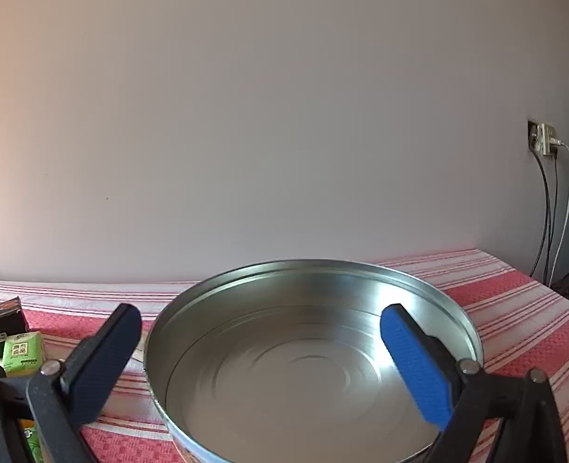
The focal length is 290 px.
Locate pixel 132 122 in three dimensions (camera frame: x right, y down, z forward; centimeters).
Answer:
(-22.8, -16.6, 36.8)

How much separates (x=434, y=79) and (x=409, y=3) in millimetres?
153

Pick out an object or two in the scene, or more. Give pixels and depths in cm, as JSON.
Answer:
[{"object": "empty round biscuit tin", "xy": [315, 267], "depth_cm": 33.5}]

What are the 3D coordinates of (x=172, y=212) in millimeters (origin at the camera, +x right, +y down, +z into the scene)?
(-173, -29, 420)

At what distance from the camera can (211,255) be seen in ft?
1.479

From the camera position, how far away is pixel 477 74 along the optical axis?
0.418 m

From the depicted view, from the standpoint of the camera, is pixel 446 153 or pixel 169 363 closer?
pixel 169 363

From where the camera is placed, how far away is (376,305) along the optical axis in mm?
310

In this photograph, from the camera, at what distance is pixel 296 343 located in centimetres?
28.4

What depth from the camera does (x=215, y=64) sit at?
0.361 metres

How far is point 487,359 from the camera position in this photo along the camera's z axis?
0.760ft

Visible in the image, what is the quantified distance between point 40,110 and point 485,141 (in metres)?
0.850

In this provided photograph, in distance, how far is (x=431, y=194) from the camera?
477 mm

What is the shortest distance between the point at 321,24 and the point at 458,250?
1.645ft

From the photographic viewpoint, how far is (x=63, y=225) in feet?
1.295

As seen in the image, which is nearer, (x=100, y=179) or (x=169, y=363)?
(x=169, y=363)

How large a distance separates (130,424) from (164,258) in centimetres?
29.8
